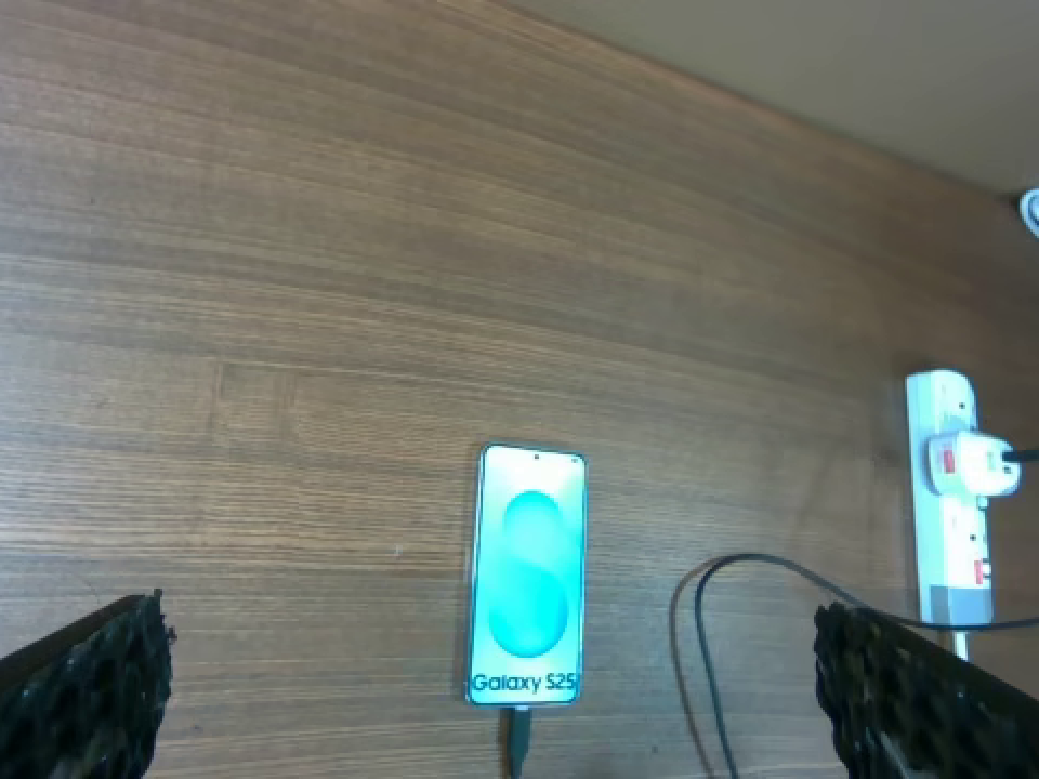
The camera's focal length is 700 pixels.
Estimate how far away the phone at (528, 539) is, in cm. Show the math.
Real size ≈ 14.4 cm
Edge pixels: (523, 705), (531, 449)
Size in the image = sqrt((531 - 523)^2 + (705 - 449)^2) = 256 px
Depth = focal length * real size / size in the image = 700 * 14.4 / 256 = 39.4 cm
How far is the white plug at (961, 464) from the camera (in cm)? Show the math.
Real size ≈ 6.4 cm
Edge pixels: (929, 464), (1018, 464)
Size in the image = 1018 - 929 = 89 px
Depth = focal length * real size / size in the image = 700 * 6.4 / 89 = 50.3 cm
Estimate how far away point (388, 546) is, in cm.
38.5
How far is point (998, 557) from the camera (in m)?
0.598
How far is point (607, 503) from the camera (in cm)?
44.7
